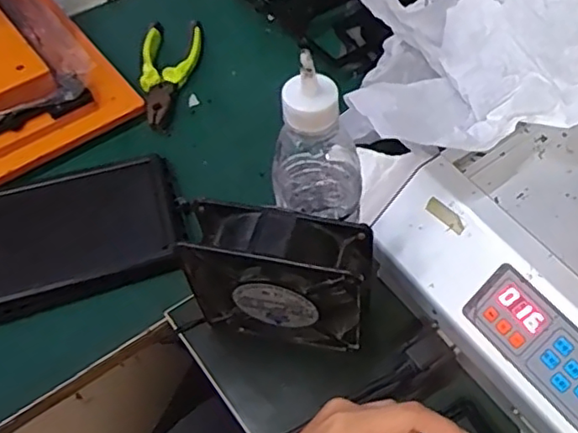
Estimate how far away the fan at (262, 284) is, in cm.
42.0
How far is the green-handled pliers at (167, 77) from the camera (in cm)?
61.8
